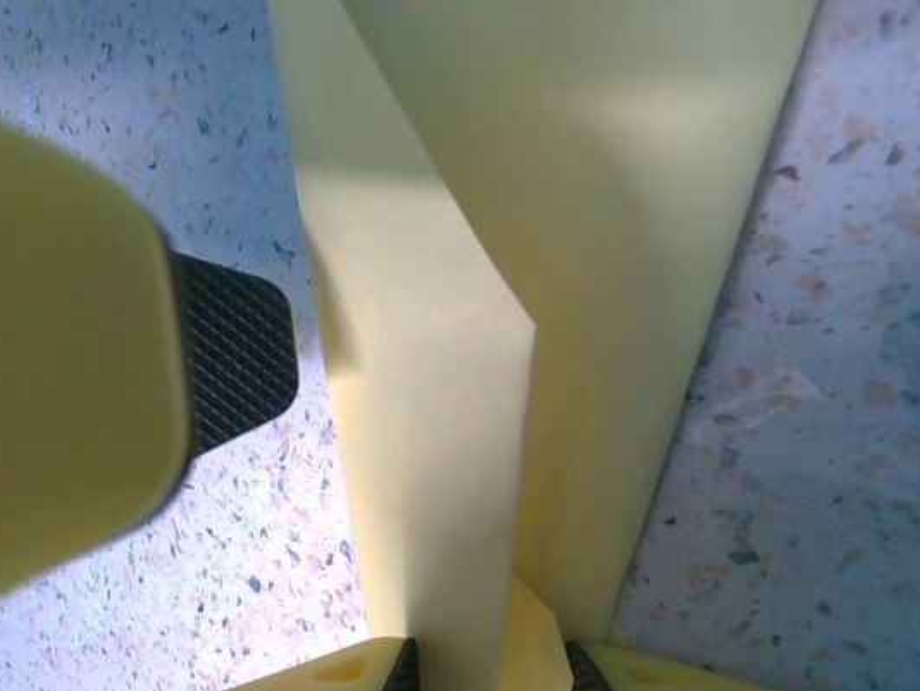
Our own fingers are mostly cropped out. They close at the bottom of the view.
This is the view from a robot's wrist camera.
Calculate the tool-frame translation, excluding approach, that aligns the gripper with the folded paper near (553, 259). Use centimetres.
Go 0.7 cm right and 5.3 cm up.
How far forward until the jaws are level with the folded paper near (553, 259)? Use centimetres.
Still 1.5 cm.
